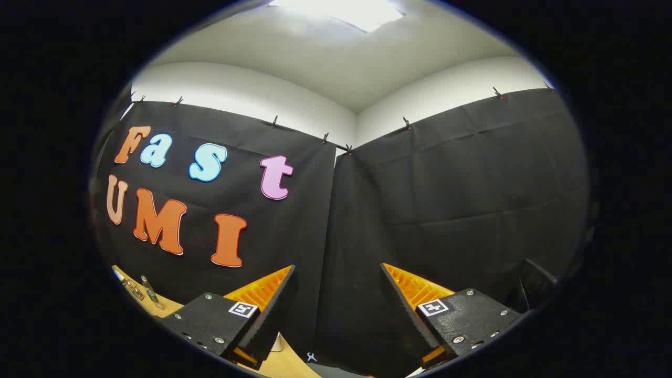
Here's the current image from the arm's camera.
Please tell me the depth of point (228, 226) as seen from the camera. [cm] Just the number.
68.6
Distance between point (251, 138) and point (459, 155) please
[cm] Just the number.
111.2
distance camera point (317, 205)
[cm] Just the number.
101.3
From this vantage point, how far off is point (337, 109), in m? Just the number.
2.257
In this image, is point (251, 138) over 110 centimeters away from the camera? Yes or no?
no
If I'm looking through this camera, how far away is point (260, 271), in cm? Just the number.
72.0
